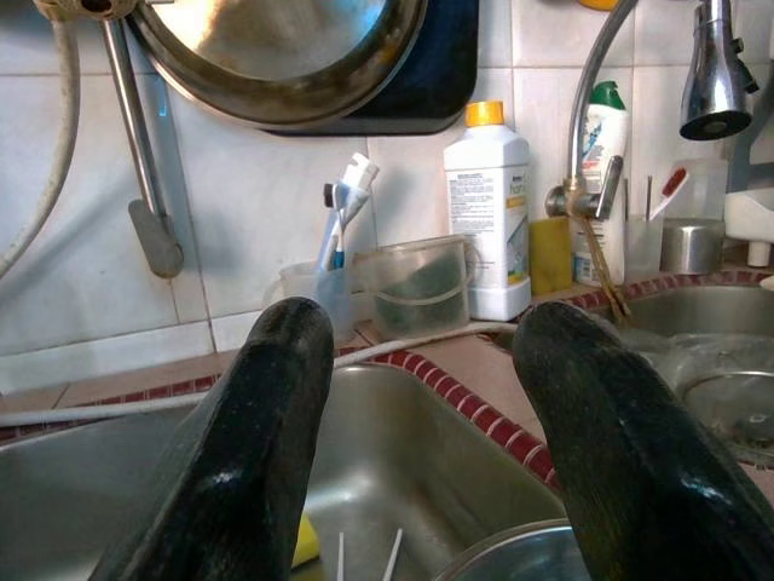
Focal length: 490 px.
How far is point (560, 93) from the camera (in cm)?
61.5
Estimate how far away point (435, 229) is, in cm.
58.3
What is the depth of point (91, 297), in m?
0.453
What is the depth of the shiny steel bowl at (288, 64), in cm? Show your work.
True span ≈ 22.0 cm
Endpoints: (155, 64), (399, 64)
Span in pixels = 399 - 155 = 244 px
Depth = focal length * true span / span in pixels = 490 * 22.0 / 244 = 44.2 cm
